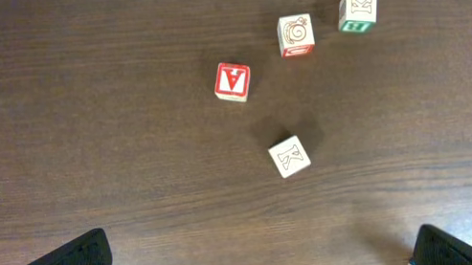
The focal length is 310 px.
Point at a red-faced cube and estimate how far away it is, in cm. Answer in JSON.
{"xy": [232, 82], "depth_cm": 29.5}
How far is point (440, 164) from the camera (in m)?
0.33
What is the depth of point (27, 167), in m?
0.32
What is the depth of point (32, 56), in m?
0.32
